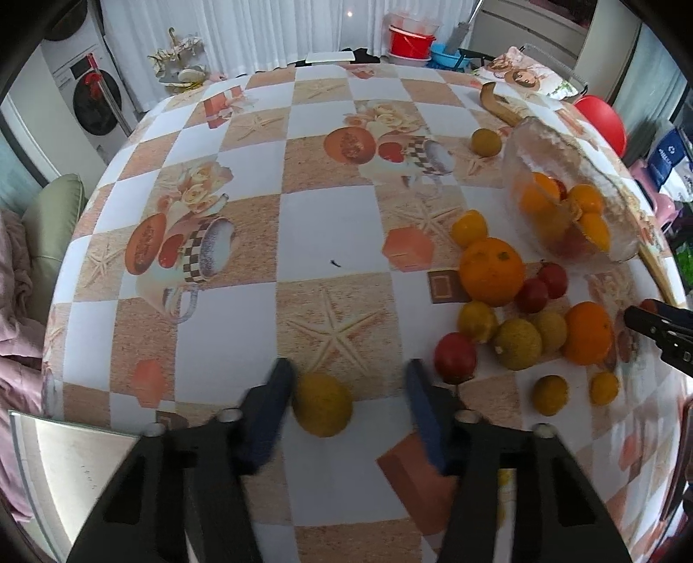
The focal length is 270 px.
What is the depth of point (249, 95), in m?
0.23
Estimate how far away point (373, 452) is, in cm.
11.0
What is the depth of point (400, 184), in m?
0.17
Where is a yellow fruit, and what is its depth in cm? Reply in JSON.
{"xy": [323, 405], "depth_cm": 10.1}
